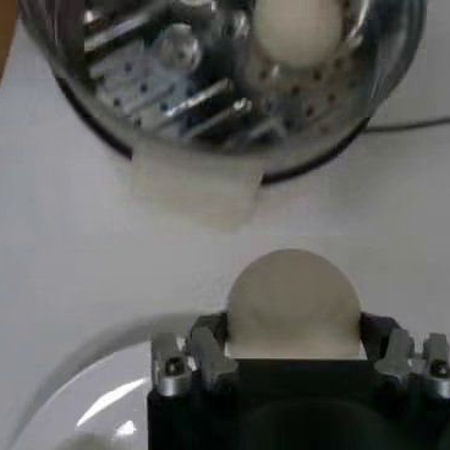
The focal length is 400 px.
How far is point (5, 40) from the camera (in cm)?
123.9
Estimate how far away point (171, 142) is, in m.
0.246
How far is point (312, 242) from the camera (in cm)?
47.5
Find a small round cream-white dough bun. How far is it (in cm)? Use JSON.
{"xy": [298, 26], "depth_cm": 31.3}
